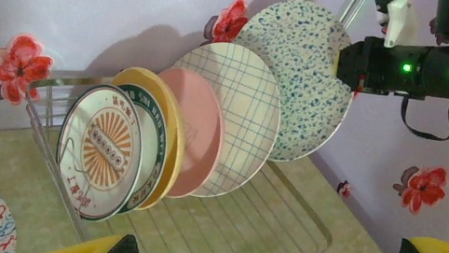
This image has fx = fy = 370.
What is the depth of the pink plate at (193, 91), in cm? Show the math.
Actual size ≈ 17.5 cm
Edges: (189, 70), (197, 188)
Apparent size = √((197 - 189)² + (188 - 70)²) = 118 px
Distance = focal length × actual size / apparent size = 370 × 17.5 / 118 = 54.9 cm
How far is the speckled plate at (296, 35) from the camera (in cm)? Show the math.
Actual size ≈ 23.4 cm
Edges: (281, 3), (323, 143)
Apparent size = √((323 - 281)² + (143 - 3)²) = 146 px
Distance = focal length × actual size / apparent size = 370 × 23.4 / 146 = 59.3 cm
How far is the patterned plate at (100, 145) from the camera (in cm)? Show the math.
Actual size ≈ 17.7 cm
Edges: (99, 86), (99, 219)
Apparent size = 219 - 86 = 133 px
Distance = focal length × actual size / apparent size = 370 × 17.7 / 133 = 49.2 cm
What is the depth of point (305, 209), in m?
0.699
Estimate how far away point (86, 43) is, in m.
0.539
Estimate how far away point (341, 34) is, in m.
0.530
